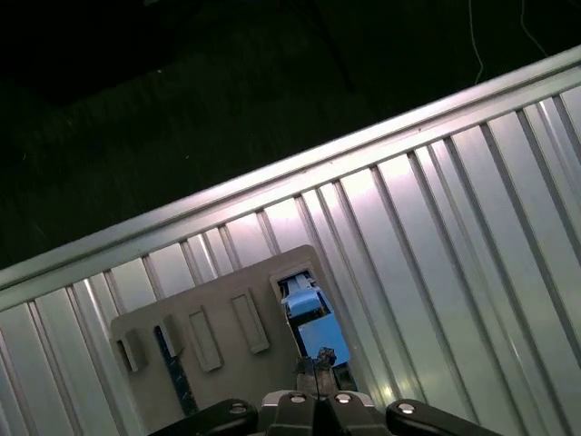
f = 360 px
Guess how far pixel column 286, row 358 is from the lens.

33.3 cm

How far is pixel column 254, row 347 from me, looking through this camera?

32.6 cm

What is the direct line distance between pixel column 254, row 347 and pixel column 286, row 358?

3.2 cm

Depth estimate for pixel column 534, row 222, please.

34.9 cm

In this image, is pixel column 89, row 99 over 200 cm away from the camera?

Nope

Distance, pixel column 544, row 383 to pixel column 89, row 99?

130.5 cm

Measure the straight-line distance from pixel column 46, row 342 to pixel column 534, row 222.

48.7 cm

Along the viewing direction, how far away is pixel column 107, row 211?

111.8 cm

